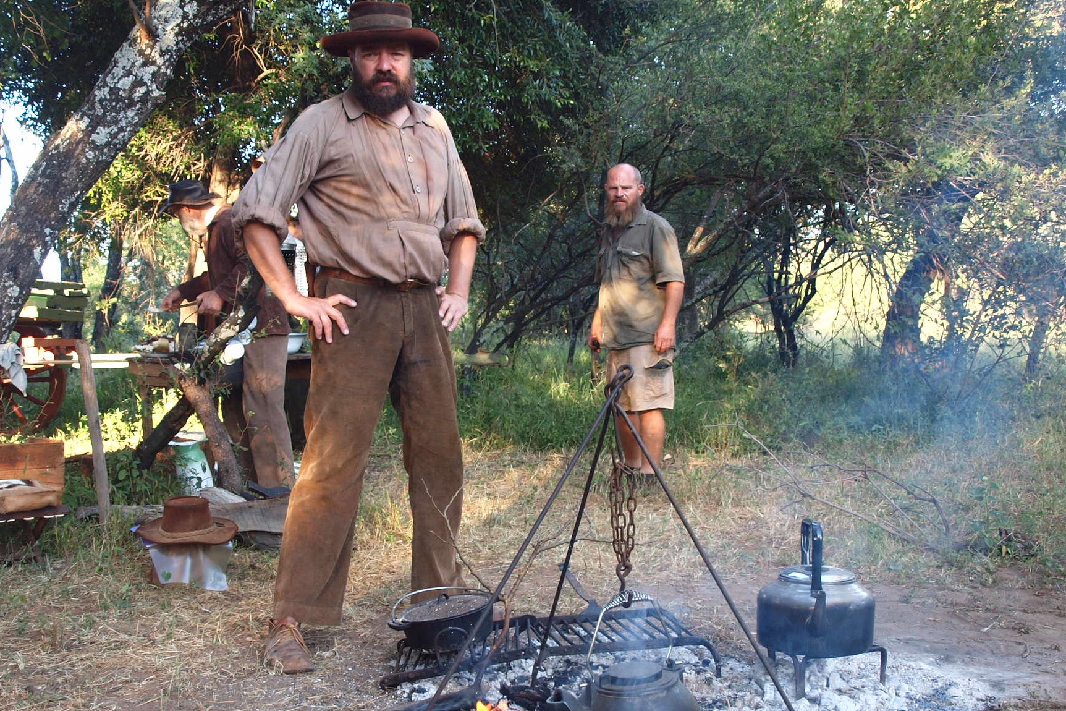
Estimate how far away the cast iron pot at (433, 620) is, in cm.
345.9
